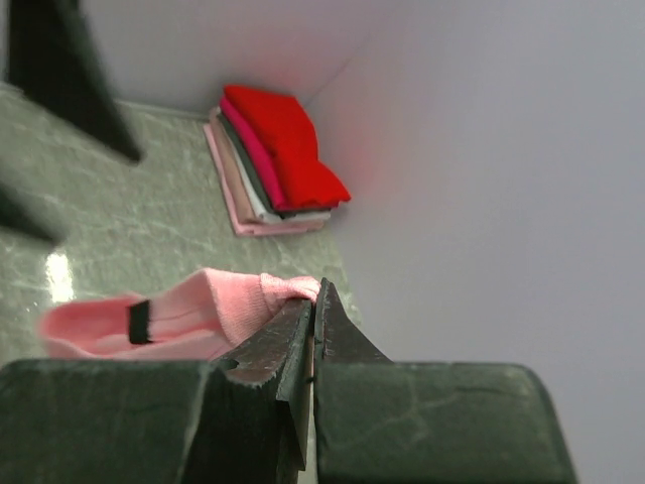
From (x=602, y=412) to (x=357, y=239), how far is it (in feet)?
1.685

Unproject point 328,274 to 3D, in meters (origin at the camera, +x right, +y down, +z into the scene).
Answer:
(-0.004, 0.074, 0.851)

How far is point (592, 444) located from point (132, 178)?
822 millimetres

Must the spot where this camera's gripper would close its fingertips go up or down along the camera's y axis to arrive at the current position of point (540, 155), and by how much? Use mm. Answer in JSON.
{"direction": "up", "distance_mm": 148}

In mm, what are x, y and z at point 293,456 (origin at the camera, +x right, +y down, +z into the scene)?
(-7, 41, 75)

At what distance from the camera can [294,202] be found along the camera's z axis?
0.698m

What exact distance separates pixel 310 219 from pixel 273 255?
10.9 cm

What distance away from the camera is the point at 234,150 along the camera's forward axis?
0.760 m

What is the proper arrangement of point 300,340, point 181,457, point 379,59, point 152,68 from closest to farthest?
point 181,457 < point 300,340 < point 152,68 < point 379,59

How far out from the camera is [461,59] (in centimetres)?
68.6

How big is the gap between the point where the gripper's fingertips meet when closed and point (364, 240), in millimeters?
708

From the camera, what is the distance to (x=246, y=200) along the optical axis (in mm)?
733

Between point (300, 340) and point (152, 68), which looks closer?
point (300, 340)

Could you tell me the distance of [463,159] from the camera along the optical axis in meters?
0.691

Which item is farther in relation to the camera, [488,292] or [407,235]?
[407,235]

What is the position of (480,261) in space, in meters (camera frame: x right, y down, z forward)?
(0.256, 0.037, 0.676)

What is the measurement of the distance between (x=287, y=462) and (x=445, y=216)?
2.245 ft

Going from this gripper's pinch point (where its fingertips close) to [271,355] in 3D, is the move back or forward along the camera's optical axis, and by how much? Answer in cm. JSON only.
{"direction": "back", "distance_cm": 7.0}

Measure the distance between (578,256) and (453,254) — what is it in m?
0.198

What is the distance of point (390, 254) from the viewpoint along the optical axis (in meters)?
0.806

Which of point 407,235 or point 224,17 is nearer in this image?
point 224,17

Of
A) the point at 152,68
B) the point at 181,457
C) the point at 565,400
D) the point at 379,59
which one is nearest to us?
the point at 181,457

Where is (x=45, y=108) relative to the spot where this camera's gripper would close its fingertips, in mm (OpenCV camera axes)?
(-152, -91, 68)

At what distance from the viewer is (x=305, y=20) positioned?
727 millimetres

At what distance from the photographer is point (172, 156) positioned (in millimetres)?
731

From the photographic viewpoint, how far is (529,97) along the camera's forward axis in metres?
0.612

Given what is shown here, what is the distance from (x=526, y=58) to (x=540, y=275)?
1.109 feet
